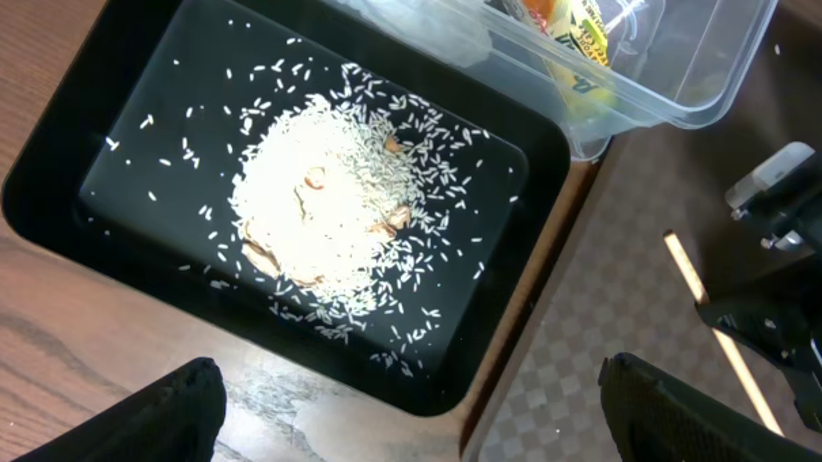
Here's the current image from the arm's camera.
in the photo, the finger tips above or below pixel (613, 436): above
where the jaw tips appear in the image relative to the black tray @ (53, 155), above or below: below
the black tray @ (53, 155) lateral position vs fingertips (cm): left 19.7
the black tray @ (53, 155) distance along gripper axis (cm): 16.3
